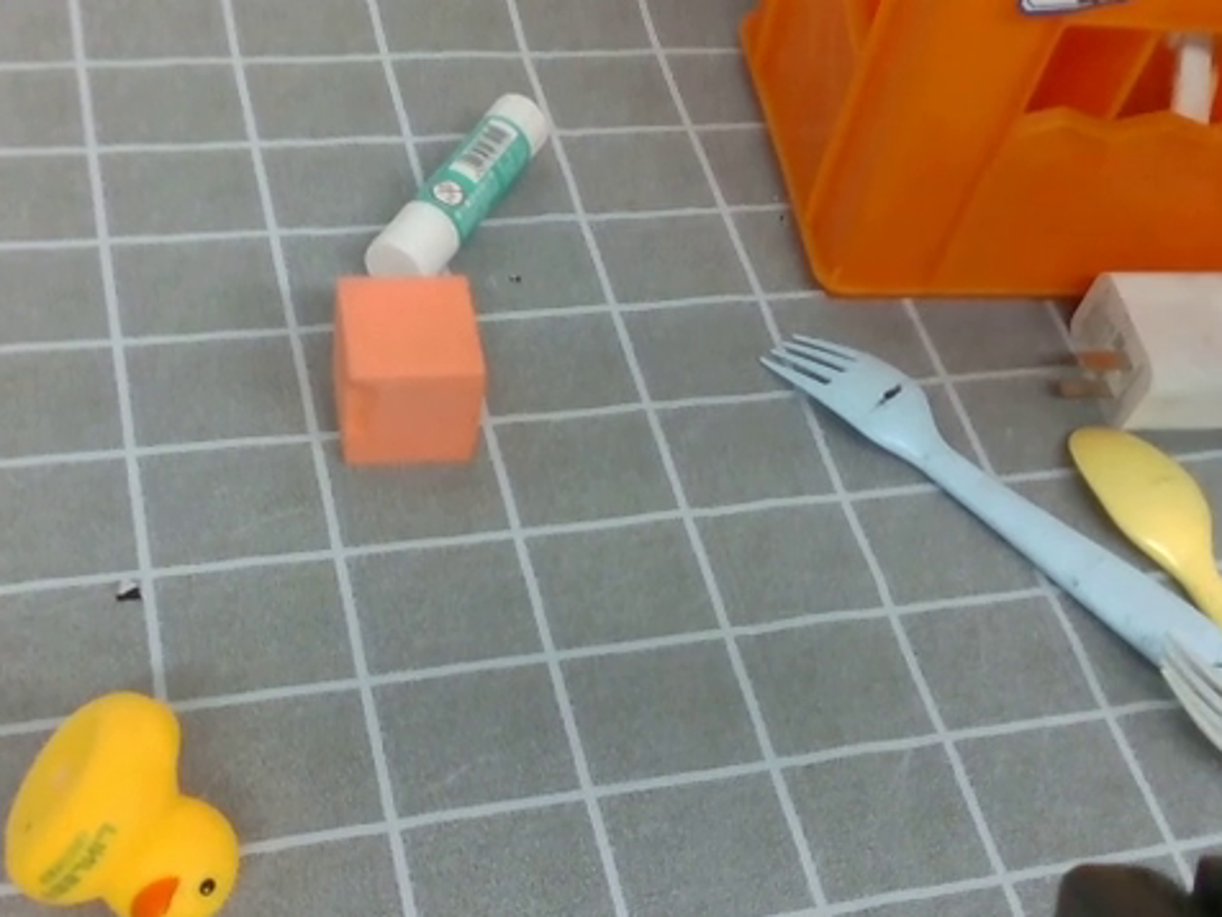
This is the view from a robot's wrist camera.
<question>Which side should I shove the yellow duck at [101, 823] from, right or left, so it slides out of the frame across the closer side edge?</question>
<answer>Right.</answer>
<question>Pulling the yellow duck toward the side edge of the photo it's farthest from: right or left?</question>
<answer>Right.</answer>
